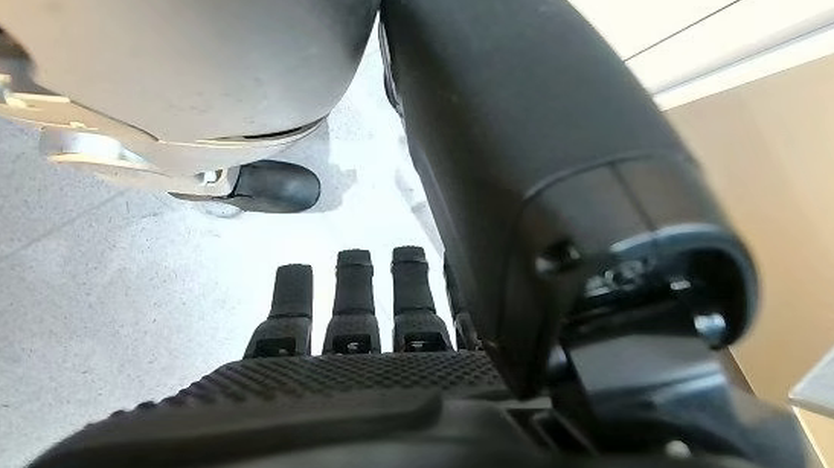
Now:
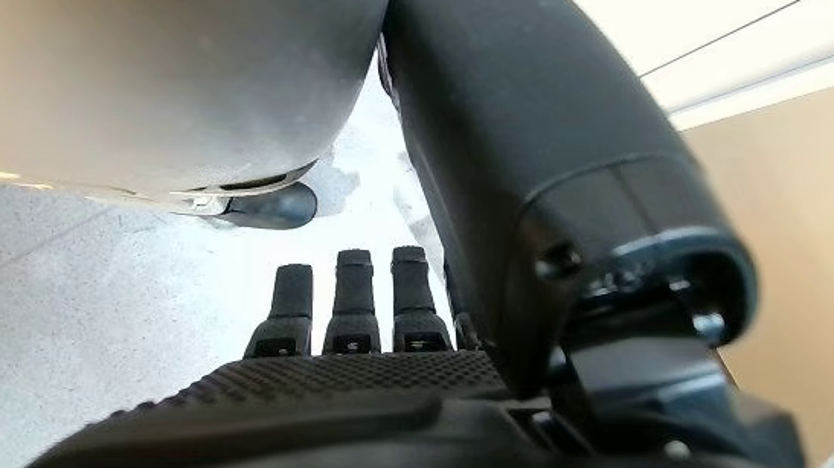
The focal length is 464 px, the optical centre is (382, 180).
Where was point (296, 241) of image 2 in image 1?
[300, 225]
